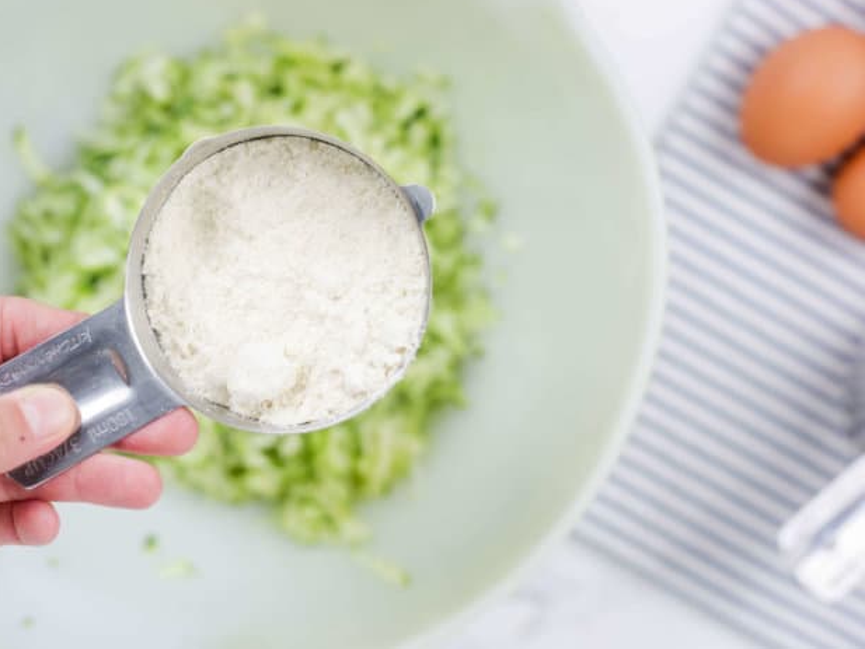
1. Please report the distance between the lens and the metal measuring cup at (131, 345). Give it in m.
0.384 m from the camera.
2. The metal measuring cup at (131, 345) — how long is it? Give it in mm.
Best guess, 124 mm.
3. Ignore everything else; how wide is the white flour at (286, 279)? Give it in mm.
About 74 mm.
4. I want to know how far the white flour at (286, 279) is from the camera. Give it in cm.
37.9 cm, roughly.
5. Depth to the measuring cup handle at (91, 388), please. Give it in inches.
Roughly 15.1 in.
